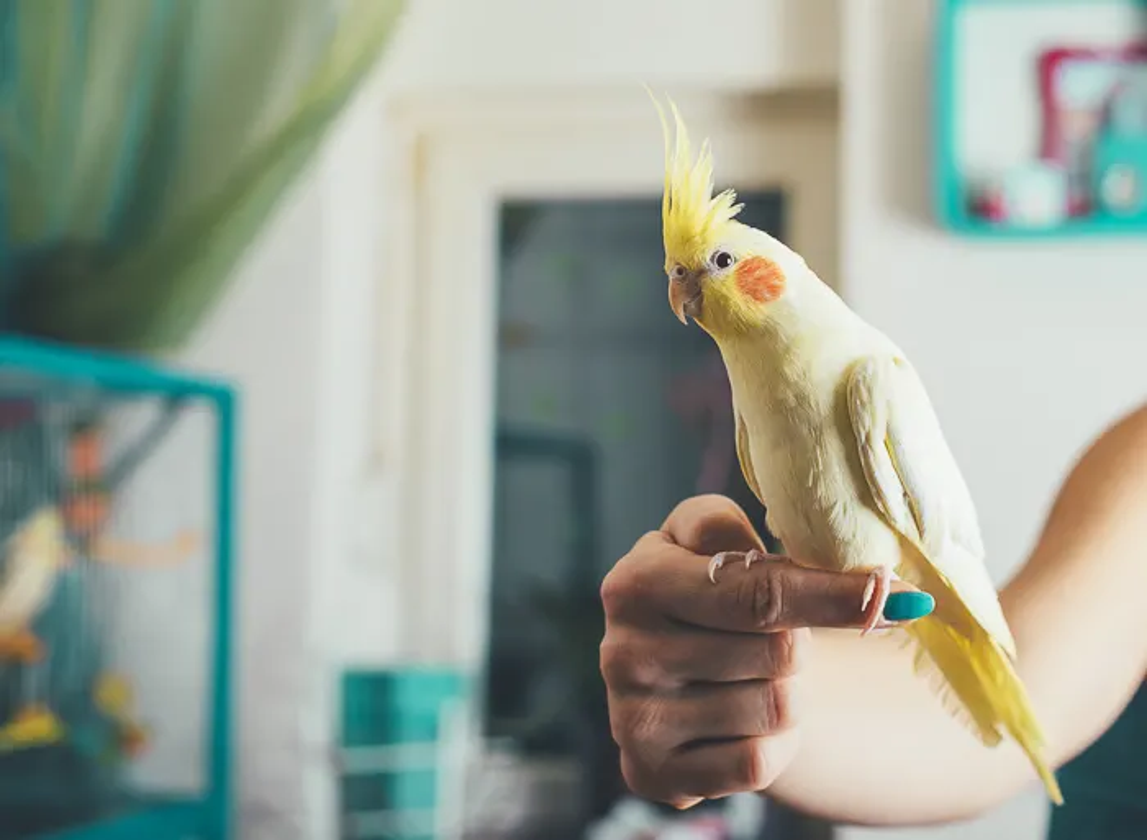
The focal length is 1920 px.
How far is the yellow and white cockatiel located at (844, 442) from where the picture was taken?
61.2 cm
